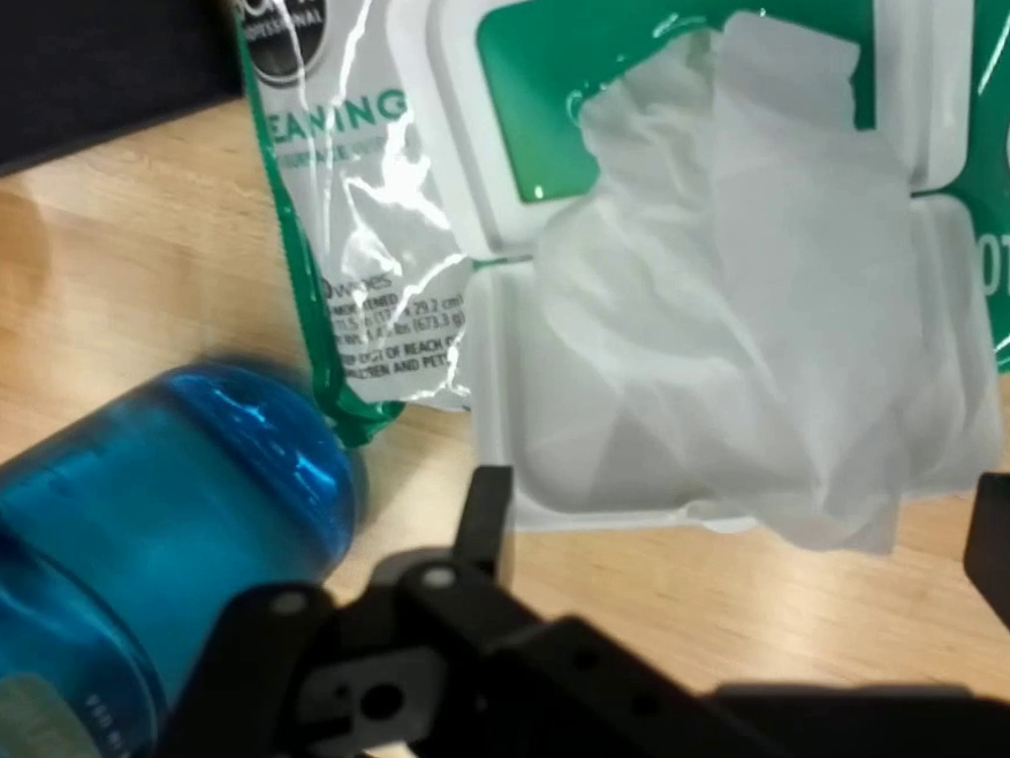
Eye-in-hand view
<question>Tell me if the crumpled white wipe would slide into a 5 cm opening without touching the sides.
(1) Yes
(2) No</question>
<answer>2</answer>
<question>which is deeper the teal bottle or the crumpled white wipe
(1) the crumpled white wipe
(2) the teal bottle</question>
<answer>2</answer>
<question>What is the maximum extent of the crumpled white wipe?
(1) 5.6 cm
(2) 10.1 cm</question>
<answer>2</answer>
